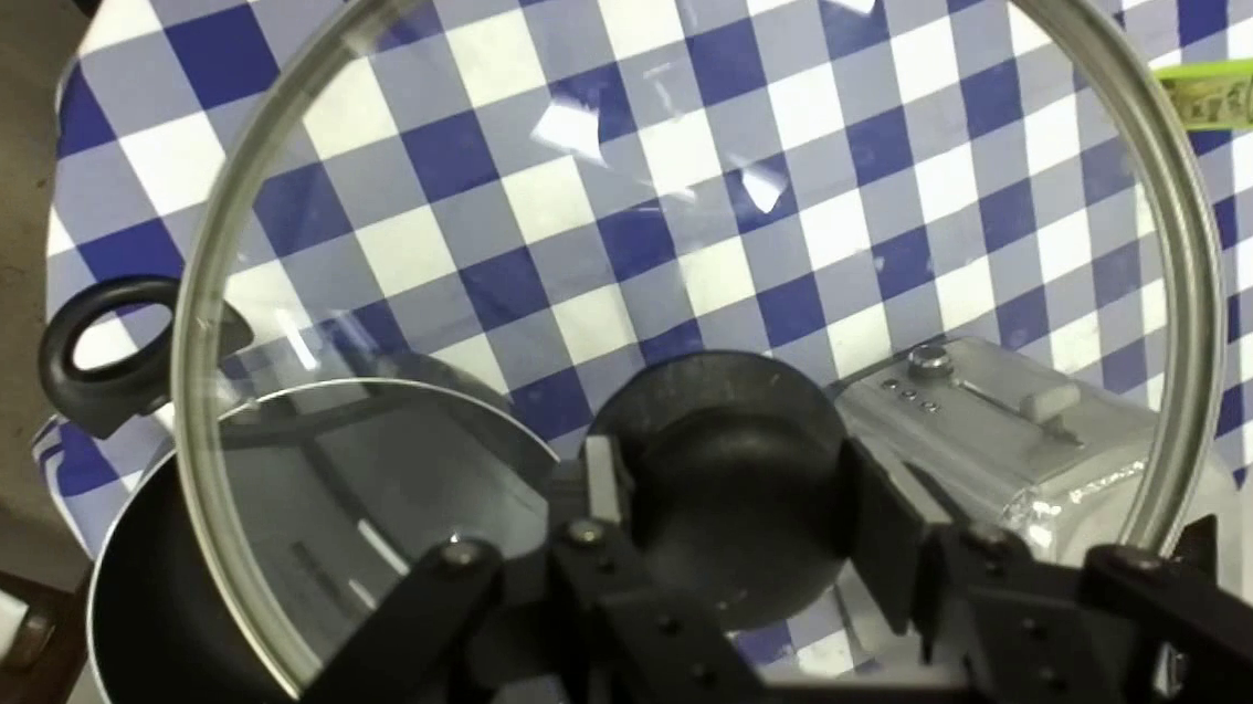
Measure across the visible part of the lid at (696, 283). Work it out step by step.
True span ≈ 24.3 cm
Opposite edges: (173, 372), (1202, 197)
Span in the image = √((1202 - 173)² + (372 - 197)²) = 1044 px
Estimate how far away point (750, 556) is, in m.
0.156
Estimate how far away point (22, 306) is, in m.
1.064
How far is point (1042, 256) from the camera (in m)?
0.570
